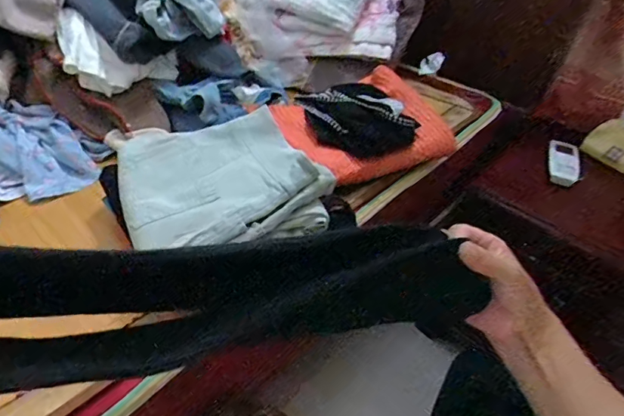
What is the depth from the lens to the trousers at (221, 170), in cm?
62.4
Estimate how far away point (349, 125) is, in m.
0.791
